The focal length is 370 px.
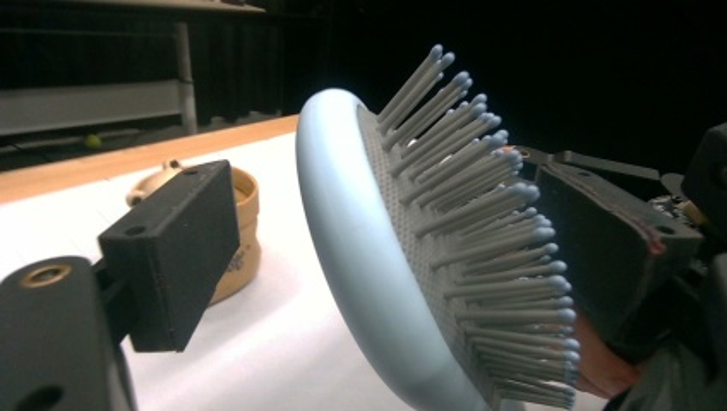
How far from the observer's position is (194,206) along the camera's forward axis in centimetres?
8.0

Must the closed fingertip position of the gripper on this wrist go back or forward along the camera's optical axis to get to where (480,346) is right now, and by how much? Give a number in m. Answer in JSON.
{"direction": "back", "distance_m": 0.024}

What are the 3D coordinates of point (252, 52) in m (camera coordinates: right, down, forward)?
(-0.672, -0.931, 2.239)

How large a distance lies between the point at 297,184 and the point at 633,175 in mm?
333

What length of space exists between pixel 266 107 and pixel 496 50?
174.2 cm

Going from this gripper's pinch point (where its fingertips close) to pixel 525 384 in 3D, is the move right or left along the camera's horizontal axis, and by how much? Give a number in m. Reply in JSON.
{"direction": "right", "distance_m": 0.032}

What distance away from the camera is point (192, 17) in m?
1.087

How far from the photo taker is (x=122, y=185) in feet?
1.204

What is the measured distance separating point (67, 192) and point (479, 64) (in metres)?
1.153

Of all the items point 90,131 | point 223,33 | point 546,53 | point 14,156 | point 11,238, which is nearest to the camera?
point 11,238

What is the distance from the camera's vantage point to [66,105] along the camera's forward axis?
1.395 metres

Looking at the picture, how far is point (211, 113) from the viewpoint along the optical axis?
2196mm

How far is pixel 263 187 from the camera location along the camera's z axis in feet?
1.335

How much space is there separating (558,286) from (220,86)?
2.374 m

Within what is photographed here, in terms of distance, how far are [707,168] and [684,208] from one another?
0.051ft

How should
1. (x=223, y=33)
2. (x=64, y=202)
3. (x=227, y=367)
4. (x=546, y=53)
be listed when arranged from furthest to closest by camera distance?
1. (x=223, y=33)
2. (x=546, y=53)
3. (x=64, y=202)
4. (x=227, y=367)

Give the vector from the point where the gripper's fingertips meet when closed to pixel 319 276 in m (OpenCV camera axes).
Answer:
(-0.041, 0.062, 0.194)

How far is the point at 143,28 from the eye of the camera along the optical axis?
1492mm

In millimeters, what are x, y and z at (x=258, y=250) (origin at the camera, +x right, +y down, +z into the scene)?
(-79, 33, 276)

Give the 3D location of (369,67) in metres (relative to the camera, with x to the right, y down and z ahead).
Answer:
(0.021, -0.559, 1.499)

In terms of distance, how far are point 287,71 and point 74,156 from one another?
1.054 m

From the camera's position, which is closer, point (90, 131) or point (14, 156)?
point (14, 156)

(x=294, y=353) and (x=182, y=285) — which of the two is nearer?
(x=182, y=285)

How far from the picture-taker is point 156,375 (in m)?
0.212

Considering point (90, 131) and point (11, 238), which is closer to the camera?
point (11, 238)

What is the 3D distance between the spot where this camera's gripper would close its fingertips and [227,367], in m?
0.177

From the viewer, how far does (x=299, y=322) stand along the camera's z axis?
0.854ft
